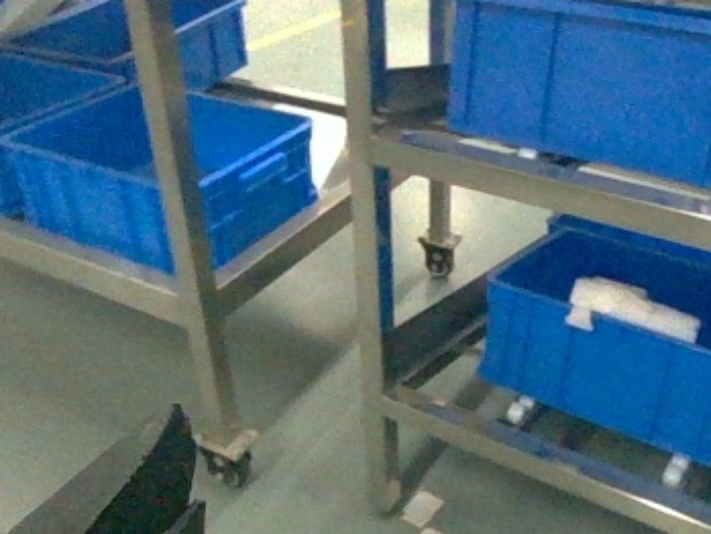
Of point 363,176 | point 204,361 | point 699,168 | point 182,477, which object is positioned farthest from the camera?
point 204,361

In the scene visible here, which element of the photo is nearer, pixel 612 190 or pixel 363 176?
pixel 612 190

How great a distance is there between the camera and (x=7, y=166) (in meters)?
1.499

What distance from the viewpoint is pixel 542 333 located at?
1135 mm

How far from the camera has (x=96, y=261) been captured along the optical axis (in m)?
1.364

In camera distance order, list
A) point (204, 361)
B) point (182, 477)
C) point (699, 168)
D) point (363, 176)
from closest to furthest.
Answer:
point (182, 477) < point (699, 168) < point (363, 176) < point (204, 361)

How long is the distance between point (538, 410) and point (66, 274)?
0.786 metres

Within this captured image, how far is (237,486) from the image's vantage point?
4.747 feet

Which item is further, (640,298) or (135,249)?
(135,249)

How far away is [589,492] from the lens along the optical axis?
3.437 feet

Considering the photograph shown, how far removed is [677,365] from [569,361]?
0.153 meters

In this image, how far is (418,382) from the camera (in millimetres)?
1296

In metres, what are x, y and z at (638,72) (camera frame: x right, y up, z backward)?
(0.296, 0.205, -0.830)

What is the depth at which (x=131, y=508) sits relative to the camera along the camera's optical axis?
0.284 ft

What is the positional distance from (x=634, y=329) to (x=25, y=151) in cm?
98.4

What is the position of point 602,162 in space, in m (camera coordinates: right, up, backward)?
(0.273, 0.117, -0.888)

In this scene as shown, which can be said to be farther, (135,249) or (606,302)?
(135,249)

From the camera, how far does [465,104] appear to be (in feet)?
3.181

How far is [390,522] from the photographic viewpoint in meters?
1.349

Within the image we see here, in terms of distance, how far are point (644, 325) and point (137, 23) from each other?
0.744 metres

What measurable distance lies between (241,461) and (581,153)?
31.83 inches

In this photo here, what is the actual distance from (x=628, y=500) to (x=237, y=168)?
2.421 ft

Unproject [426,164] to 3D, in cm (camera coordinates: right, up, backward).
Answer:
(8.4, 12.1, -96.5)
